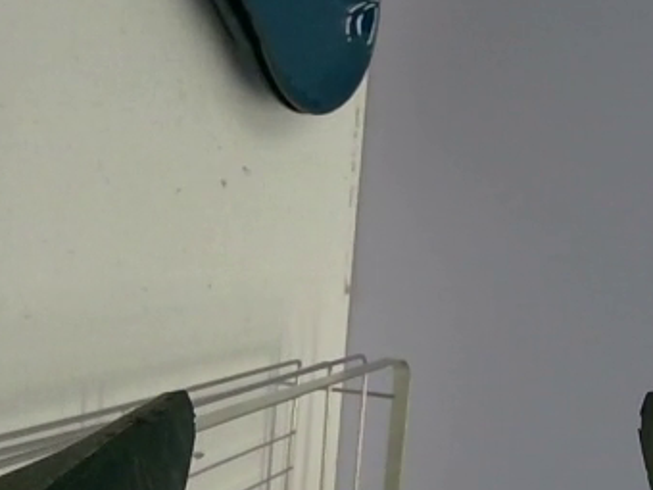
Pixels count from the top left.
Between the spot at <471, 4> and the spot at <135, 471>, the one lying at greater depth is the spot at <471, 4>.
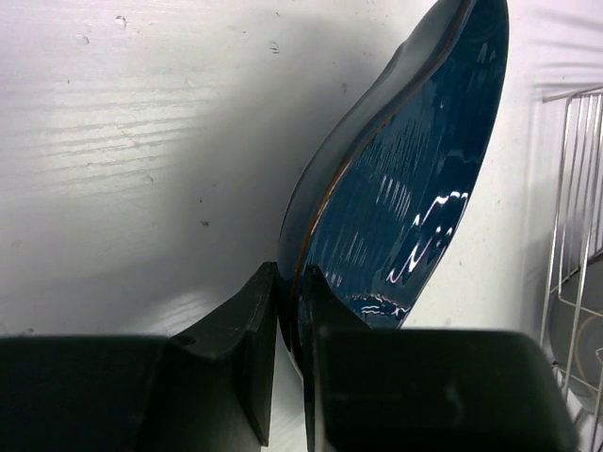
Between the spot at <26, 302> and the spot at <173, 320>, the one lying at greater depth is the spot at <173, 320>.
